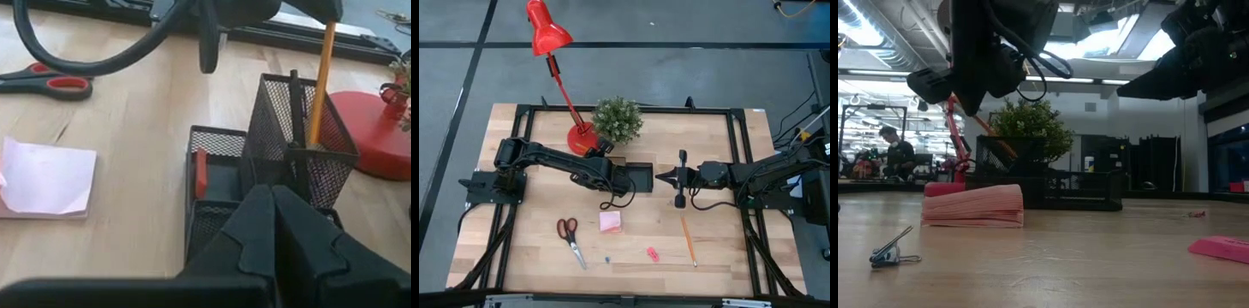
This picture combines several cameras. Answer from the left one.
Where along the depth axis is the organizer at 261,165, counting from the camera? About 0.29 m.
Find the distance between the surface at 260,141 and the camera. About 0.29 m.
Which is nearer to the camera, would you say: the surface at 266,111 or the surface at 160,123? The surface at 266,111.
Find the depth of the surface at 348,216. About 0.33 m.
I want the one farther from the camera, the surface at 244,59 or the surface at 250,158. The surface at 244,59.
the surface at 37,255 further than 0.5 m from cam Nope.
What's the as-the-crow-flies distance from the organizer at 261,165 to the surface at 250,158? About 0.03 m.
